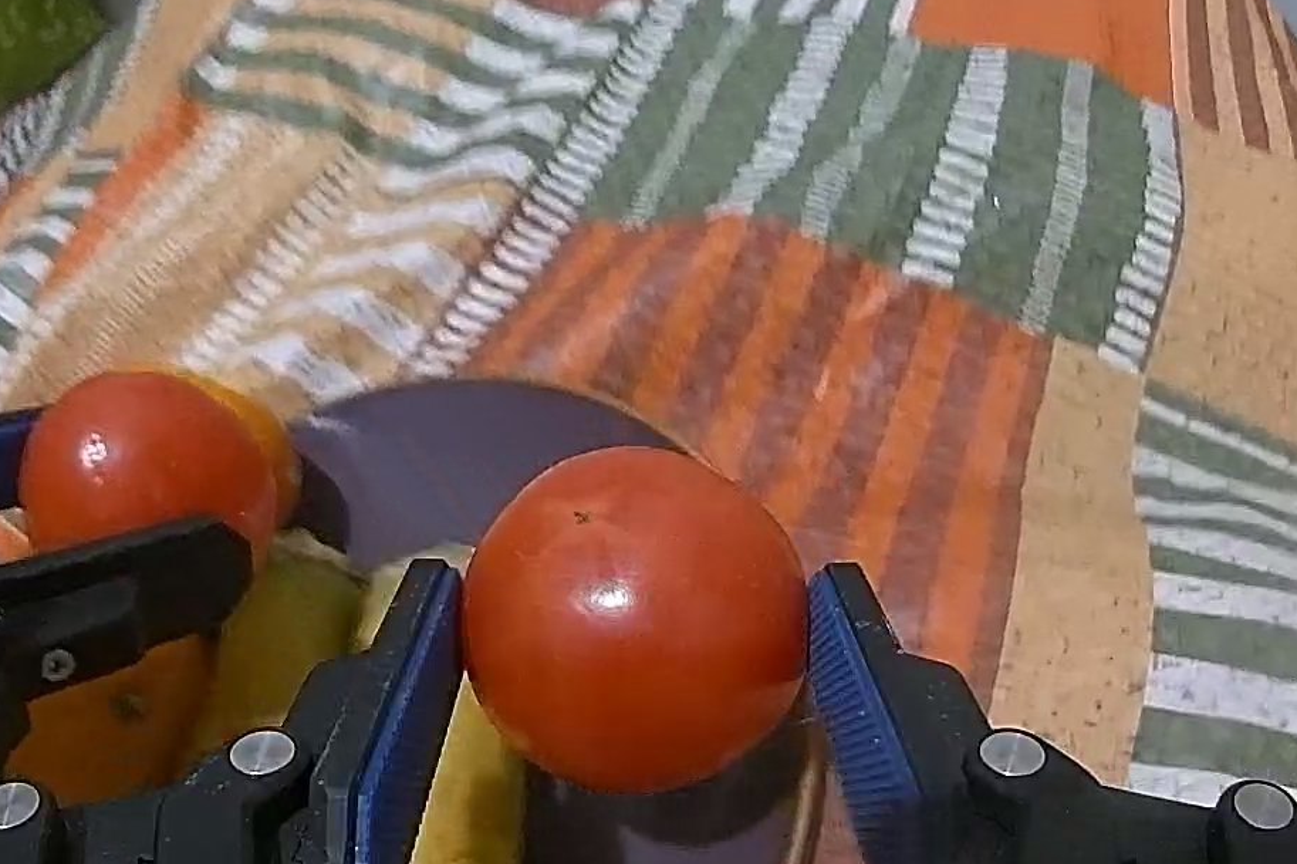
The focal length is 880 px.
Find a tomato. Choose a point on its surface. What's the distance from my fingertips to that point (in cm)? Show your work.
Where the fingertips would meet: pixel (635, 616), depth ≈ 12.9 cm
Tomato: pixel (634, 596), depth ≈ 10.3 cm
Forward = object depth - fingertip depth = 10.3 - 12.9 = -2.6 cm
Right of the fingertips ≈ 0.0 cm
Down from the fingertips ≈ -1.0 cm
Distance = sqrt(forward^2 + right^2 + down^2) = sqrt((-2.6)^2 + 0.0^2 + (-1.0)^2) = 2.8 cm
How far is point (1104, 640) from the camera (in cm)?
16.5
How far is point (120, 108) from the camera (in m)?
0.411
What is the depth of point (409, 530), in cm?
20.7
